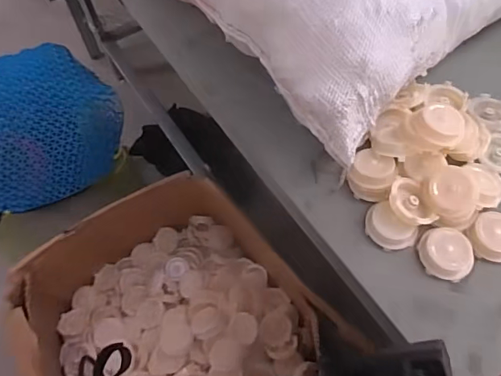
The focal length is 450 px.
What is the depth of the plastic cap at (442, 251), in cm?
48.3
